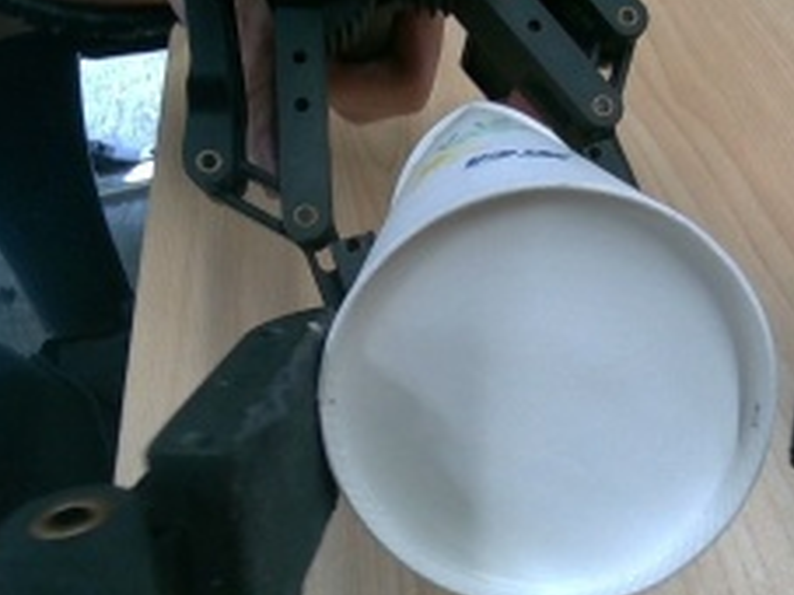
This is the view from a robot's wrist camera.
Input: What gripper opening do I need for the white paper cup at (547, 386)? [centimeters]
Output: 5 centimeters
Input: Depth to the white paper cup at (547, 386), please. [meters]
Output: 0.09 meters
